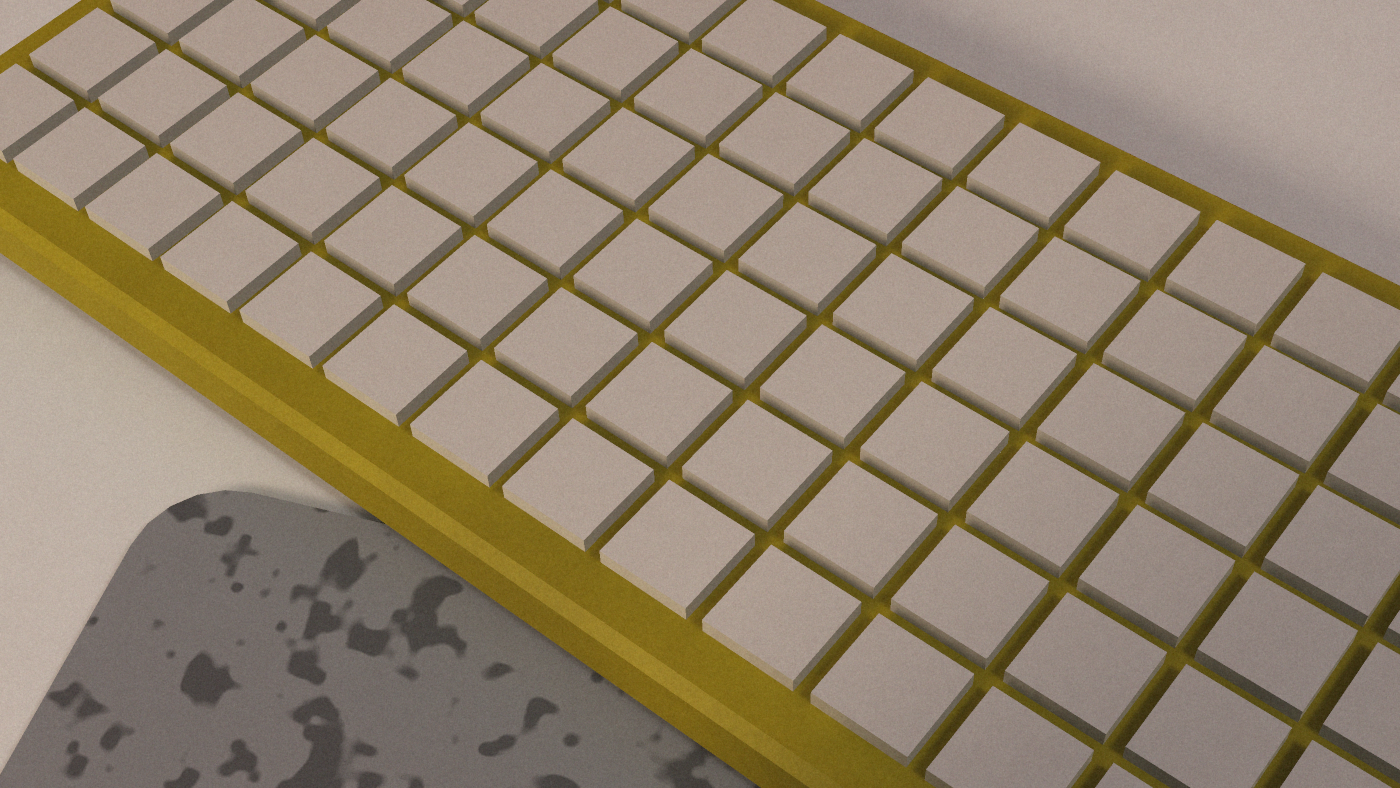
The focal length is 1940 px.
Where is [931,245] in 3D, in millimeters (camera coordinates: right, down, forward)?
(38, -24, 316)

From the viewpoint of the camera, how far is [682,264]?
0.315m

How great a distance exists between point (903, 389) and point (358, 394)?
0.085 m

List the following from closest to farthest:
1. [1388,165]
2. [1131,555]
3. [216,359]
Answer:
[1131,555] < [216,359] < [1388,165]

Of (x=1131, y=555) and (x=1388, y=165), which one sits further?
(x=1388, y=165)

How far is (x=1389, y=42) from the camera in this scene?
1.216ft

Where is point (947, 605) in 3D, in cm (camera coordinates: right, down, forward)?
(3.5, 3.0, 27.3)

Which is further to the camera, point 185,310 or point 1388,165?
point 1388,165

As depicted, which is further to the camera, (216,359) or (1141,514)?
(216,359)

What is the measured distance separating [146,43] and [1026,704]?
0.199 meters

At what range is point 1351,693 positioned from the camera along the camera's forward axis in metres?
0.263

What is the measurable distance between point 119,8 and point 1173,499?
0.211m

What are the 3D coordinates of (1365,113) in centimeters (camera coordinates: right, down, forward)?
(12.3, -5.2, 35.9)

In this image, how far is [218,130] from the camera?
33.7 cm

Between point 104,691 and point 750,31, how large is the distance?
0.521 ft

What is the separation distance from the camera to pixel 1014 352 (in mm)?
301

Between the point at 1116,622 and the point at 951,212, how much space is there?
8.1cm

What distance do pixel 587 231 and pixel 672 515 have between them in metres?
0.059

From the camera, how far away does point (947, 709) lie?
264 mm

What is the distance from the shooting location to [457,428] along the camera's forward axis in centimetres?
29.5

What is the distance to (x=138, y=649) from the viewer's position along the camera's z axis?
29.2 cm

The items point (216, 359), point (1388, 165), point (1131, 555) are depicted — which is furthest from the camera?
point (1388, 165)

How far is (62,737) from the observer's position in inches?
11.16
